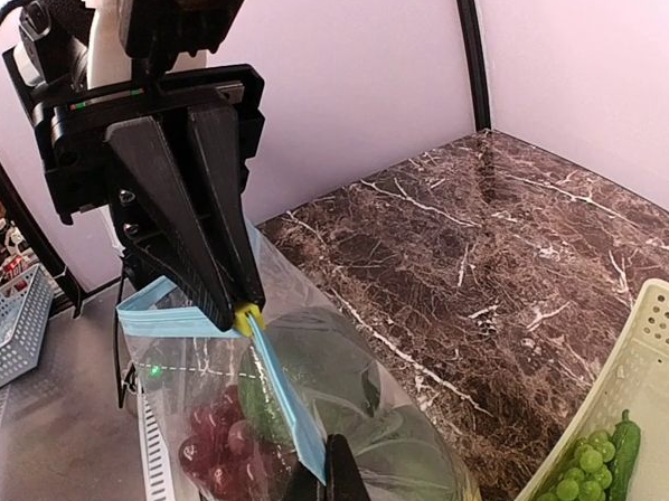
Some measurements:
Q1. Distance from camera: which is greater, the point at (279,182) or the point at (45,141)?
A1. The point at (279,182).

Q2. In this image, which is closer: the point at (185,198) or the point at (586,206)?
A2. The point at (185,198).

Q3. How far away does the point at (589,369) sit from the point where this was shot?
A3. 32.7 cm.

